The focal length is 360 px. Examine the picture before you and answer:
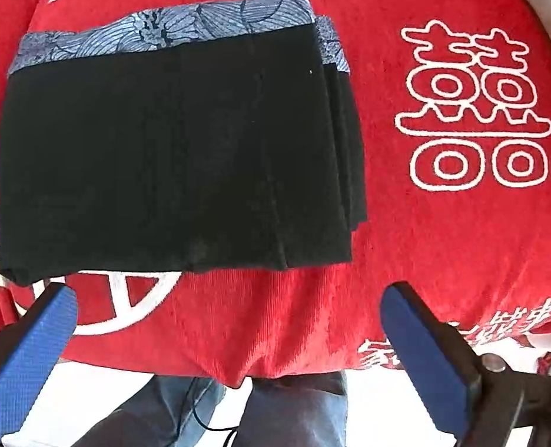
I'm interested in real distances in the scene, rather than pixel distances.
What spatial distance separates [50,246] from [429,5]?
40.7cm

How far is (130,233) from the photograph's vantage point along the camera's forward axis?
22.0 centimetres

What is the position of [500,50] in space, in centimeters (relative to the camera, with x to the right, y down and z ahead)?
(24.4, -16.8, 29.4)

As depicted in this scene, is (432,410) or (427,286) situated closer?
(432,410)

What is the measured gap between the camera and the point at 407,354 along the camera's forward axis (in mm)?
101

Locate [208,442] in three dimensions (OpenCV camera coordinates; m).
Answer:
(-0.151, 0.569, 0.801)

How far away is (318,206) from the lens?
0.706 ft

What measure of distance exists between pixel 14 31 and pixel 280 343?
48.7 centimetres

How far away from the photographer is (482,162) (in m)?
0.288

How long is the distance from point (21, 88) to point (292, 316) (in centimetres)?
28.8

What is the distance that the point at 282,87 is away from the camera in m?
0.216

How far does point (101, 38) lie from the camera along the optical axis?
0.714 feet

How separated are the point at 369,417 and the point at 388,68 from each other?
32.28 inches

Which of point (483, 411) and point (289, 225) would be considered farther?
point (289, 225)

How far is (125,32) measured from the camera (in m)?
0.222

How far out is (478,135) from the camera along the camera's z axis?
28.8cm

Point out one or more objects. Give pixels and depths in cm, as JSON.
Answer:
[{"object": "pants", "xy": [172, 152], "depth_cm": 21.7}]

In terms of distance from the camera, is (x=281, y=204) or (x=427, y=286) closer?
(x=281, y=204)
